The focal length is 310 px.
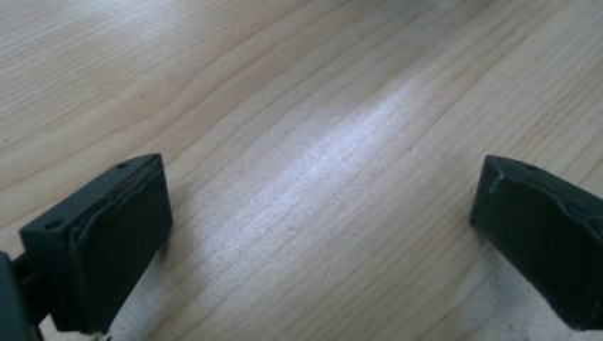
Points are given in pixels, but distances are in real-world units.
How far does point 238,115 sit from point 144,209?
0.163 feet

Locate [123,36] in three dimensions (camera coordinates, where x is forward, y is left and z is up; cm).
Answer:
(12.4, 7.2, 5.4)

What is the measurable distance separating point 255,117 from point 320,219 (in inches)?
1.71

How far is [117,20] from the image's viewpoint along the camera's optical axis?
0.417 ft

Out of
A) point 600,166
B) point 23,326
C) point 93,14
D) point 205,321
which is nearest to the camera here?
point 23,326

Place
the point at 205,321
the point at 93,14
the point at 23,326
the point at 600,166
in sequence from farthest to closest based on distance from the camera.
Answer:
the point at 93,14 > the point at 600,166 > the point at 205,321 > the point at 23,326

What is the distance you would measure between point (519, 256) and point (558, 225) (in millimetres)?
13

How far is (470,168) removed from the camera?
0.105 meters

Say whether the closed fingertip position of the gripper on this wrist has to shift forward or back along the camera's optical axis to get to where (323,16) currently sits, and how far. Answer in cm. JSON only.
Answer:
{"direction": "forward", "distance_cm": 1.9}

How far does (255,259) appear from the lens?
9.2cm

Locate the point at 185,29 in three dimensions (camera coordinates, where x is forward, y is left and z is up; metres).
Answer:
(0.126, 0.048, 0.058)

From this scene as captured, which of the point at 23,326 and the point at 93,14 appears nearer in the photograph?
the point at 23,326

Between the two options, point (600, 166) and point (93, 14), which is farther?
point (93, 14)

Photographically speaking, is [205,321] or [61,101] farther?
[61,101]

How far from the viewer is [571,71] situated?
122 mm

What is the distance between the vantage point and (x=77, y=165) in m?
0.102

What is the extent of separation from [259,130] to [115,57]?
0.216 feet

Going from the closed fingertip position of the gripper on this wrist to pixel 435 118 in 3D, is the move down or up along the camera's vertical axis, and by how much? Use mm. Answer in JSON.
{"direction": "up", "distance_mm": 21}

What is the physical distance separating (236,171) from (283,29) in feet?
0.213

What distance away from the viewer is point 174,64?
119 millimetres

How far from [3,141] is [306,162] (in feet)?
0.340

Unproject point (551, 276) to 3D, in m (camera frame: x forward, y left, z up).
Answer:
(0.065, -0.053, -0.022)

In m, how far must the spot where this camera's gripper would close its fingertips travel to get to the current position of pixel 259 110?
0.035

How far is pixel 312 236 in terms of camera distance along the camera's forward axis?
9.5 centimetres

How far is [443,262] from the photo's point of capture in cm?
9.3

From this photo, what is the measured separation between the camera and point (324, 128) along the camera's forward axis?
0.109m

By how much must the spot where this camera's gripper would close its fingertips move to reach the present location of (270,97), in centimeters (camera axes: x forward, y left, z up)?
(0.2, 2.1, 2.9)
